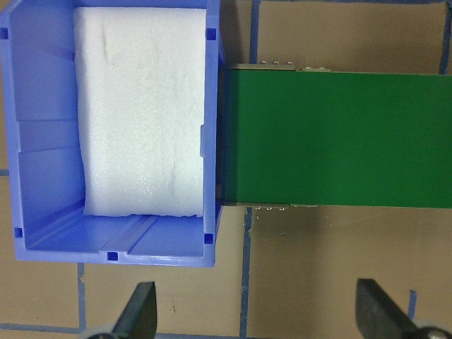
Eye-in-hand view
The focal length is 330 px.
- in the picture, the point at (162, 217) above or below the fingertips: above
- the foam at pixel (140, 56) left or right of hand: left
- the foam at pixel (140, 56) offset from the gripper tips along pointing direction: 25.3cm
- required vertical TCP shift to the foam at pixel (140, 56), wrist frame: up: 16.9cm
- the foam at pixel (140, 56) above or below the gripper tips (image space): above
